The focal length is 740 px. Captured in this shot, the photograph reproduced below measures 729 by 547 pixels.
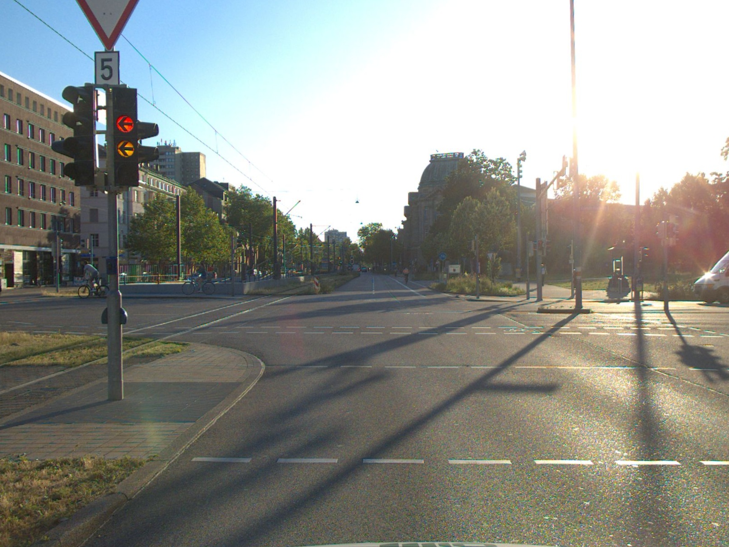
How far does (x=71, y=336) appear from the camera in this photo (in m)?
17.4

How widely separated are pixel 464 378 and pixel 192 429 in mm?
4662

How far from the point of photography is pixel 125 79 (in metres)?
8.83

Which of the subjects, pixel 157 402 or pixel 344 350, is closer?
pixel 157 402

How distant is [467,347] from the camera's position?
14.8m

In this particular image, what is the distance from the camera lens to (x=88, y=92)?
8.52m

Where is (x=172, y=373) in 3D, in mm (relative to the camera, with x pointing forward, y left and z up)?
(11045, 2827, -1409)

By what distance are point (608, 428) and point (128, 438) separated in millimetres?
4526

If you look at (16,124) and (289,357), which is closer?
(289,357)

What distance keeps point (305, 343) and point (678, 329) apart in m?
9.94

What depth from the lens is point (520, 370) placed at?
11.5 m

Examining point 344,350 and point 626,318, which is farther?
point 626,318

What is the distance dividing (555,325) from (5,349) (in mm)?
13381

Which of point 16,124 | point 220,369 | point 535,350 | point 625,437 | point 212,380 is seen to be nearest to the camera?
point 625,437

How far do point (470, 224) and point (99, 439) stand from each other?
63.6 metres

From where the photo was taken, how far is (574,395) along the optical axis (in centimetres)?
911

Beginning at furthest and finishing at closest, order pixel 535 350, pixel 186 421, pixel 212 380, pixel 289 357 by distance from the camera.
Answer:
pixel 535 350 → pixel 289 357 → pixel 212 380 → pixel 186 421

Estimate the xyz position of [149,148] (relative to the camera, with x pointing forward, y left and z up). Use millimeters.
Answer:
(8726, 2510, 1397)

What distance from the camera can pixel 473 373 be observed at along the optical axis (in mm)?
11043

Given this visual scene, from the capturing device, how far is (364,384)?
999 cm

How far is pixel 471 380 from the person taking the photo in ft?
33.7

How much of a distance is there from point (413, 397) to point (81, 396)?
13.2 ft

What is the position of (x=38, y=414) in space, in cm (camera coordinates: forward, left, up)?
(796, 344, -142)
